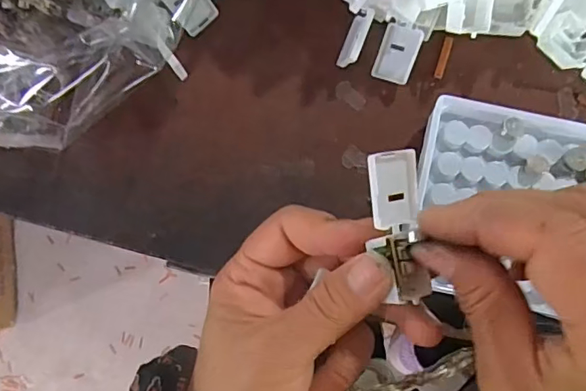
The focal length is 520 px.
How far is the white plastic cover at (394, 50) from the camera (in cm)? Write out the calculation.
Opposite edges: (408, 26), (388, 82)
True size ~ 3.1 cm
Size in the image = sqrt((408 - 388)**2 + (82 - 26)**2) = 59 px
Depth = focal length * true size / size in the image = 520 * 3.1 / 59 = 27.3 cm
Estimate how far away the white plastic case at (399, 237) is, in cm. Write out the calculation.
Opposite edges: (385, 151), (402, 304)
True size ~ 5.7 cm
Size in the image = sqrt((402 - 385)**2 + (304 - 151)**2) = 154 px
Depth = focal length * true size / size in the image = 520 * 5.7 / 154 = 19.2 cm
